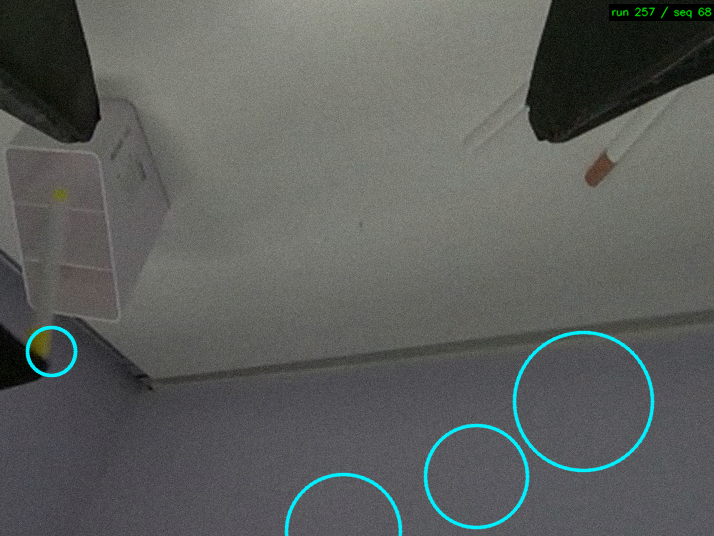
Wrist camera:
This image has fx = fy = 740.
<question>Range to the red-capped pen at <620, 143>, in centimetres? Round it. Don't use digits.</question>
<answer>Fifty-five centimetres.</answer>
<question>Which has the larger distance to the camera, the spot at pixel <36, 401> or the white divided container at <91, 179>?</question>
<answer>The spot at pixel <36, 401>.</answer>
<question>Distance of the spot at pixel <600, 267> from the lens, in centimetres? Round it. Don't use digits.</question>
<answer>Sixty-six centimetres.</answer>
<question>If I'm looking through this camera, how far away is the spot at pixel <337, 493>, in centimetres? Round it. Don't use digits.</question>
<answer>Eighty-one centimetres.</answer>
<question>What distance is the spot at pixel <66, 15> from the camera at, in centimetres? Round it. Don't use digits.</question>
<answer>Thirteen centimetres.</answer>
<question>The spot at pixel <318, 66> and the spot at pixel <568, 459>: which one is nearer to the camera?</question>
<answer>The spot at pixel <318, 66>.</answer>
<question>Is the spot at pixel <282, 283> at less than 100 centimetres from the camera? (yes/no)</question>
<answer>Yes.</answer>
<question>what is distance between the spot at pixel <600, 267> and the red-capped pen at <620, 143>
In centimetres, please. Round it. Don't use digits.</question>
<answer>Fifteen centimetres.</answer>
